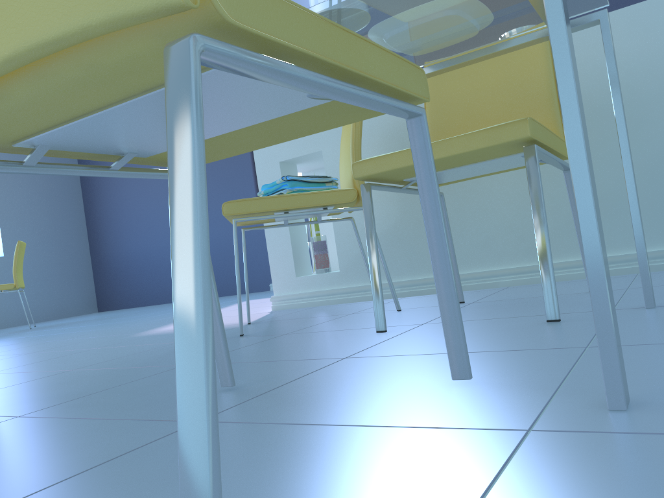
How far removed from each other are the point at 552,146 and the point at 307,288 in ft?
4.50

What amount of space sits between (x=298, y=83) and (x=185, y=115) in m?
0.15

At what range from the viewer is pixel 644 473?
0.37 metres

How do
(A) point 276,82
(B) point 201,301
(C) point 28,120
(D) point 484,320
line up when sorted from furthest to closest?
1. (D) point 484,320
2. (C) point 28,120
3. (A) point 276,82
4. (B) point 201,301

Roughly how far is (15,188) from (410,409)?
635 cm

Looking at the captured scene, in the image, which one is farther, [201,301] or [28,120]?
[28,120]

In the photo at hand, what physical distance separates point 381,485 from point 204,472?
167 mm

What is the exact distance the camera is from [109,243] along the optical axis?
6.39m

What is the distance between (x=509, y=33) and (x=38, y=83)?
1.00 m

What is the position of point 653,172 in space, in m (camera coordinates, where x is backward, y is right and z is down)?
(-1.72, 0.96, -0.23)

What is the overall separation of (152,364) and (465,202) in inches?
47.7

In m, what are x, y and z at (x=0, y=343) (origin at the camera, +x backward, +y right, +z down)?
(-3.01, -1.73, 0.50)

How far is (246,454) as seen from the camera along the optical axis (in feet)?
1.76

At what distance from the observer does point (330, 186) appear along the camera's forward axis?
1779 mm

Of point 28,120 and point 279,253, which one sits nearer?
point 28,120

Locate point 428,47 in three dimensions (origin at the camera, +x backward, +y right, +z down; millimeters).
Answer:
(-1192, 201, -417)

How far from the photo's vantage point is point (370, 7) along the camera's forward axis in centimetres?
96

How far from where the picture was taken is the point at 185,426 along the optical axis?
0.31 meters

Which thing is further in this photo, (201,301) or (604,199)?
(604,199)

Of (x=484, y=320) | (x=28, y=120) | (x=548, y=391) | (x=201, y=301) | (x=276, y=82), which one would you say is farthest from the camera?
(x=484, y=320)

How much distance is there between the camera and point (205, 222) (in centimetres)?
32

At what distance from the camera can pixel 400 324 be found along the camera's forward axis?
1.35 m

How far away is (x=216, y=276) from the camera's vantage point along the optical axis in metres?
5.59
